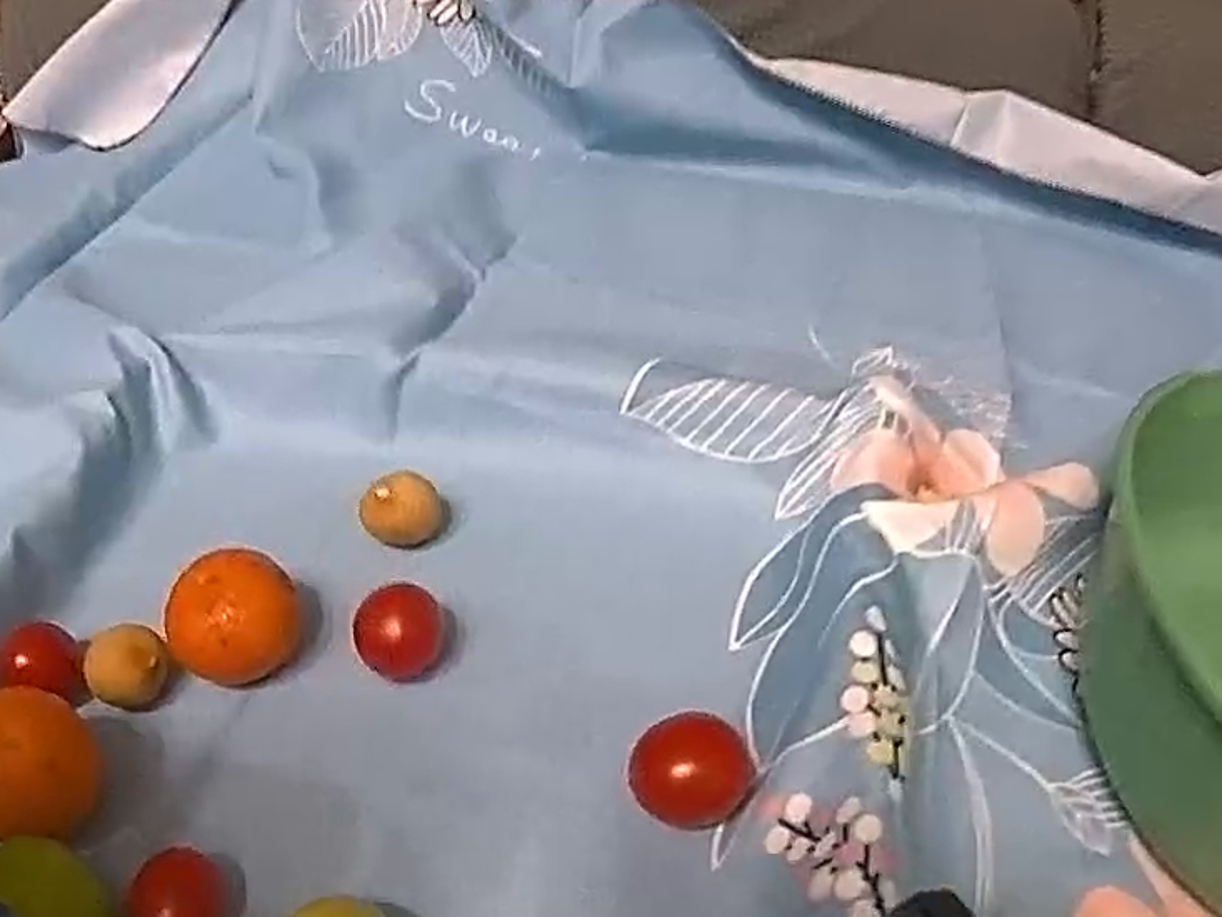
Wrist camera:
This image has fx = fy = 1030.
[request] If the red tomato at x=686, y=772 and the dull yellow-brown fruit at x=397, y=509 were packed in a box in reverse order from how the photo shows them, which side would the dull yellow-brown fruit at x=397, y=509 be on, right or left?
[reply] right
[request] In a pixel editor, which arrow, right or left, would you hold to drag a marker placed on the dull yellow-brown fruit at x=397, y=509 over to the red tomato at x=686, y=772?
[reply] right
